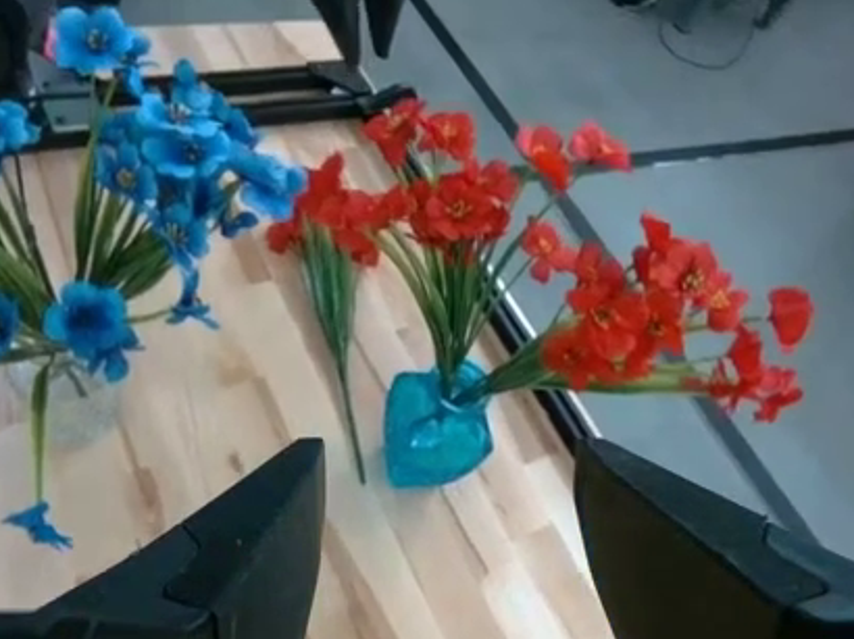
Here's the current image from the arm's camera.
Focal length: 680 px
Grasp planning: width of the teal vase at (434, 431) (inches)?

About 3.1 inches.

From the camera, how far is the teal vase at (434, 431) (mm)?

Around 480 millimetres.

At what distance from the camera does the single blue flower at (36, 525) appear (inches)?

It's 11.7 inches away.

